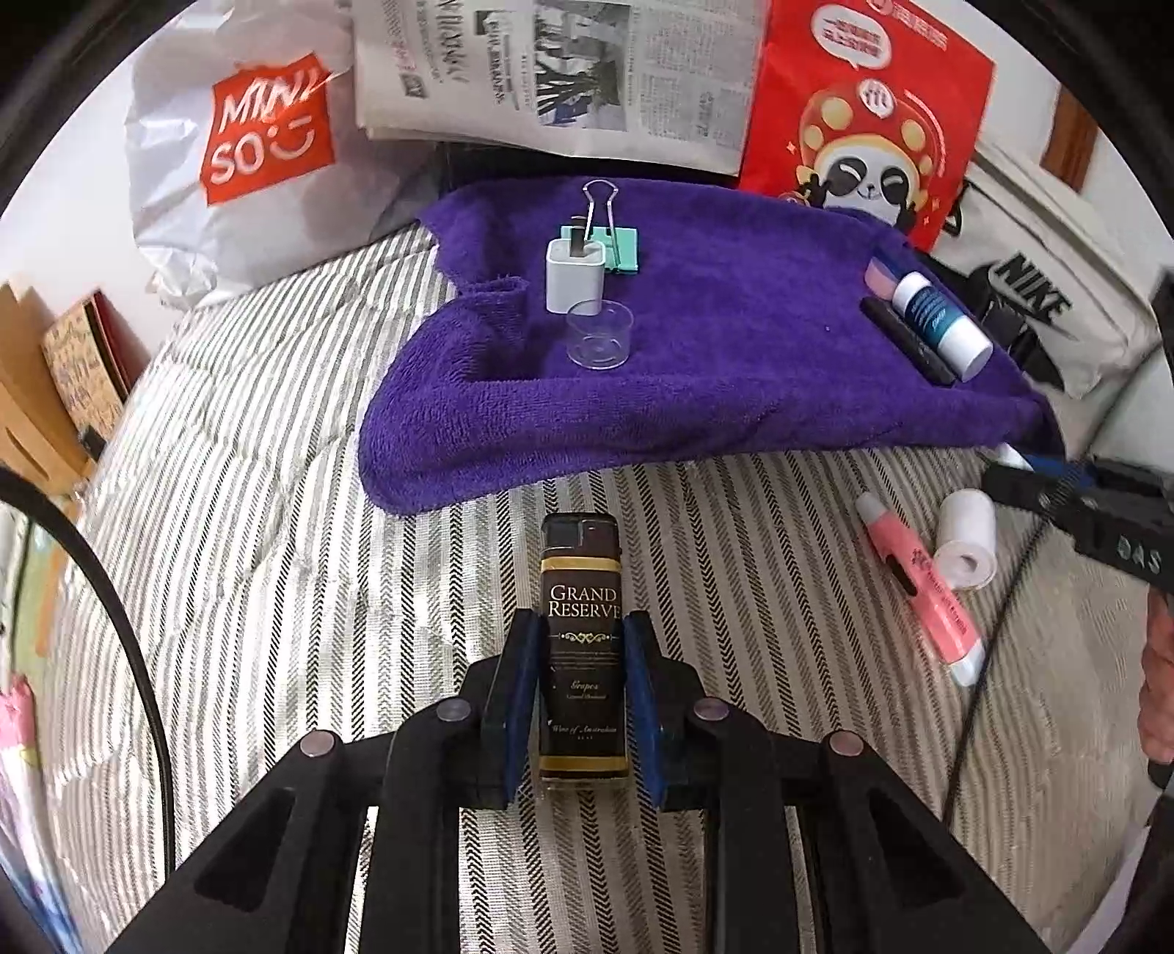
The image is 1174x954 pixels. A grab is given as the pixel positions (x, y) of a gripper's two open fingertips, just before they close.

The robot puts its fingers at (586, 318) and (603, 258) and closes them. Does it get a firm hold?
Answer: Yes

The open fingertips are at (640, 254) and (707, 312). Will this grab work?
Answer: No

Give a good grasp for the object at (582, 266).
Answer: [[531, 300], [626, 278]]

